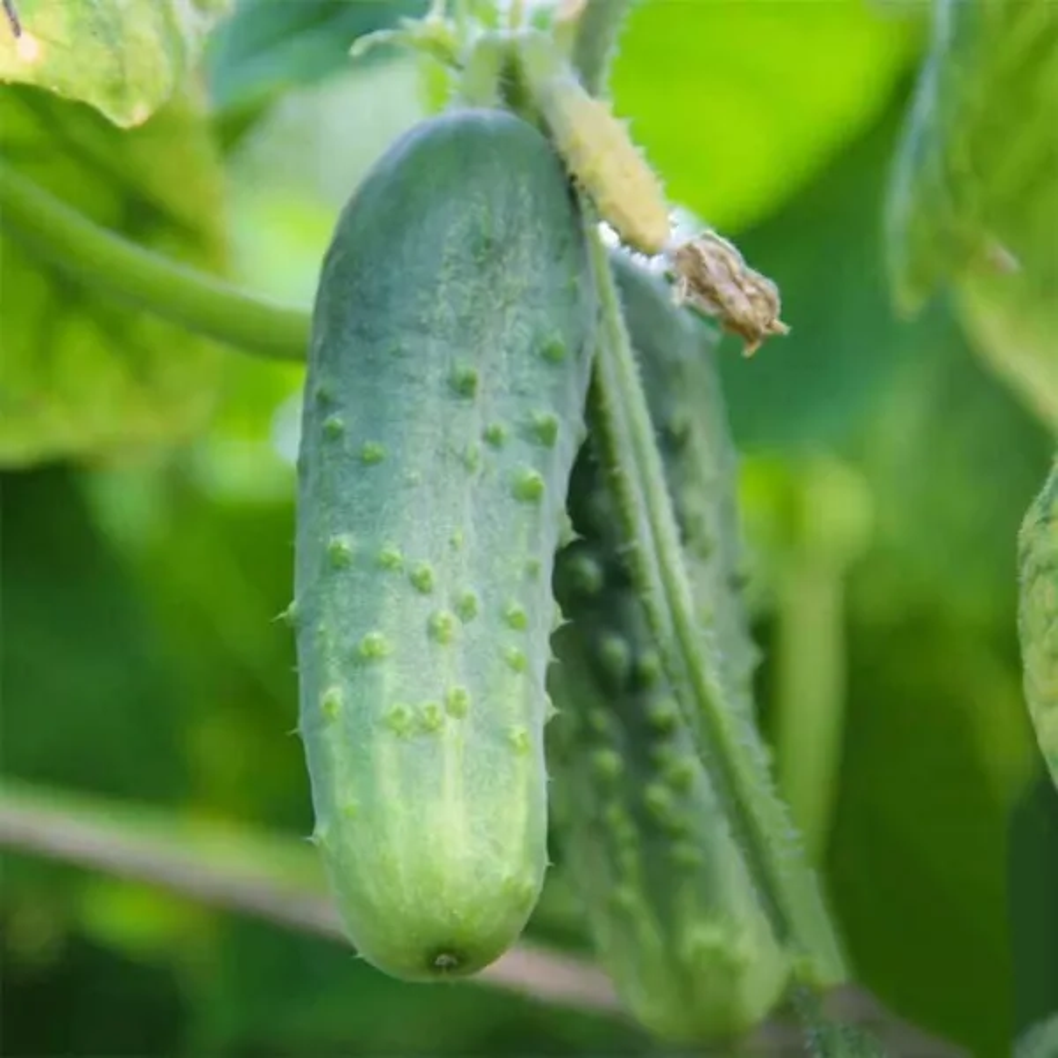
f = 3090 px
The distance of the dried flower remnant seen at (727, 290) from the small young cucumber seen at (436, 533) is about 4.6 centimetres.
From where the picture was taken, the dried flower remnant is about 36.7 centimetres away.
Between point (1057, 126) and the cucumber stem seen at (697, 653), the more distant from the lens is point (1057, 126).
